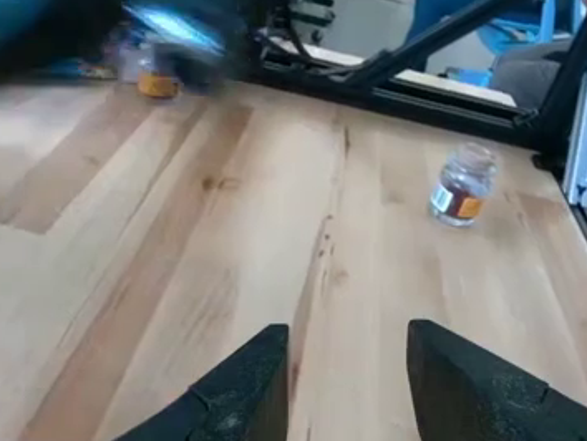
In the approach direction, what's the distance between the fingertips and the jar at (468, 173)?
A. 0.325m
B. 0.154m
A. 0.325m
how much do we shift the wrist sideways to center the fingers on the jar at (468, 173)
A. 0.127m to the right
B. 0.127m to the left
A. 0.127m to the right
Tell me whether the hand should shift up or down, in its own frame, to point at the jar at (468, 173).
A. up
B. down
B. down
